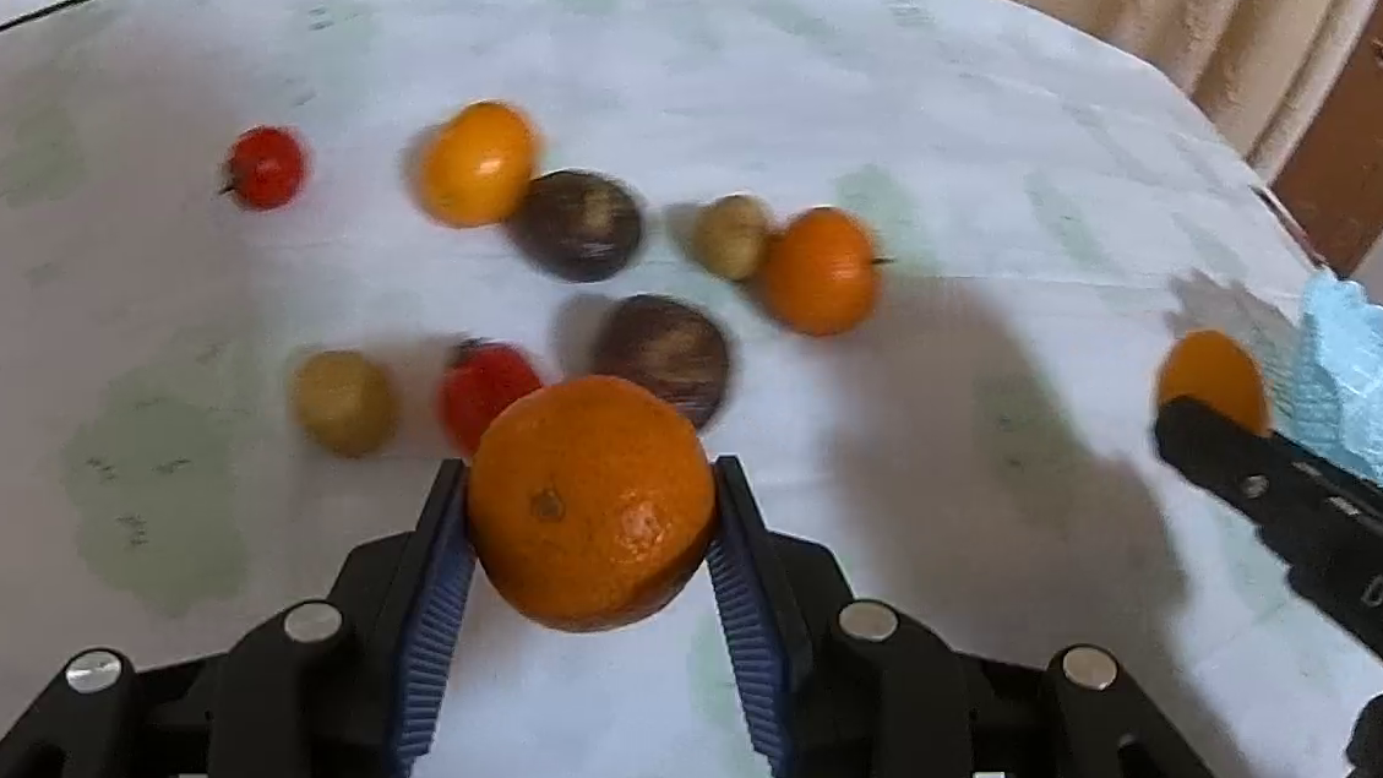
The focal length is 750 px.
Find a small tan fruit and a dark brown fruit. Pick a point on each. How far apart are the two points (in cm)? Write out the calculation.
Small tan fruit: pixel (342, 397), depth ≈ 16.9 cm
Dark brown fruit: pixel (655, 342), depth ≈ 19.4 cm
Offset in the image plane ≈ 7.6 cm
Depth offset = 19.4 − 16.9 = 2.5 cm
Distance = √(offset in the image plane² + depth offset²) = √(7.6² + 2.5²) = 8.0 cm
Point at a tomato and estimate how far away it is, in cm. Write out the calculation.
Pixel: (485, 375)
Edge pixels: (442, 423), (517, 349)
Span in the image = √((517 − 442)² + (423 − 349)²) = 105 px
Physical span ≈ 2.5 cm
Distance from the camera = focal length × physical span / span in the image = 750 × 2.5 / 105 = 17.9 cm
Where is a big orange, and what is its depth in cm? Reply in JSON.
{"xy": [587, 480], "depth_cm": 10.0}
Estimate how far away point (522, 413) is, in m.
0.11
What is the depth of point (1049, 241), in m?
0.31
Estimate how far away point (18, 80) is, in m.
0.26
